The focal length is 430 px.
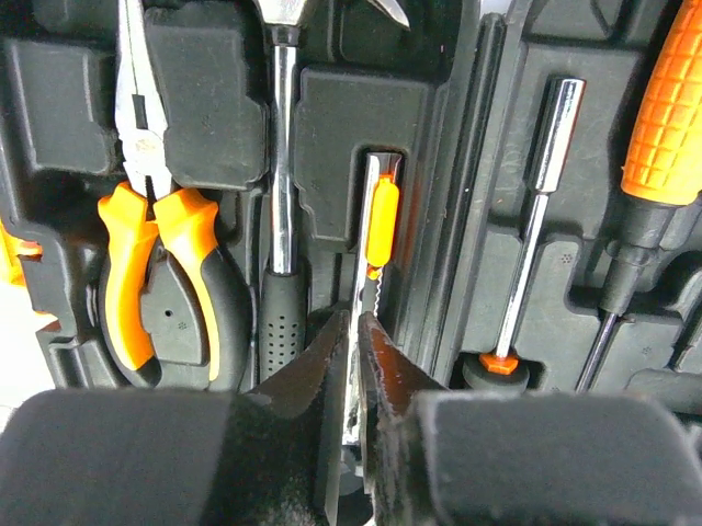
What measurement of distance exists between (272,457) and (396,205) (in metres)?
0.109

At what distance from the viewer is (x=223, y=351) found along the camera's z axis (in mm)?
169

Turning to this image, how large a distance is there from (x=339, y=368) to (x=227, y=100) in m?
0.088

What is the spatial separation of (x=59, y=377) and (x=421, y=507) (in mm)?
192

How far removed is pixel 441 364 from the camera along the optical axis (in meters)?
0.161

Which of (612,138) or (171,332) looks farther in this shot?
(171,332)

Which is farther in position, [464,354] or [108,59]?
[464,354]

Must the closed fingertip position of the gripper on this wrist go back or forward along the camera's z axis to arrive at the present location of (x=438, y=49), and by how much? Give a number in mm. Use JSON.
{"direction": "back", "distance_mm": 22}

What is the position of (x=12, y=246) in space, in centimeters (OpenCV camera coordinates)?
(-14.6, -0.9, 18.1)

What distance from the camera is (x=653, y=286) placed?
0.164 meters

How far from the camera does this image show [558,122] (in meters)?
0.129

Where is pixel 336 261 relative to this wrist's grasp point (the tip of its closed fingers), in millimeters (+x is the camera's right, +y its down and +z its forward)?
(-7, -21, 22)

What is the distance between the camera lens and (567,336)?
0.159 m

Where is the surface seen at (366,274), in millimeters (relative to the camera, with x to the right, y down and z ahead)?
(4, 2, 152)

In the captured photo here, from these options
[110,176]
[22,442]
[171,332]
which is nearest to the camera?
[22,442]

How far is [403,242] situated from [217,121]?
70mm

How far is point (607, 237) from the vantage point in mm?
150

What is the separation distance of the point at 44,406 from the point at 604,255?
0.545ft

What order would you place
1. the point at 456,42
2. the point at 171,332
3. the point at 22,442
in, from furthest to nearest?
the point at 171,332 → the point at 456,42 → the point at 22,442

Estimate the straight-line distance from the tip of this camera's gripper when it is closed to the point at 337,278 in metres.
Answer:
0.030

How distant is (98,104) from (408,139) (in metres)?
0.099

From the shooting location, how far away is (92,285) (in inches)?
6.47

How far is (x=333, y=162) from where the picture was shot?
136 millimetres

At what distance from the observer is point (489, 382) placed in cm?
16.1

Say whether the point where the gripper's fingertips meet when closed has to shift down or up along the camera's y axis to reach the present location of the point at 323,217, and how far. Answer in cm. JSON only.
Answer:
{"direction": "up", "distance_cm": 3.5}

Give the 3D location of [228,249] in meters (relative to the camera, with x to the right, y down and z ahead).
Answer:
(-0.049, -0.007, 0.167)

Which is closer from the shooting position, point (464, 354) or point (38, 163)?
point (38, 163)
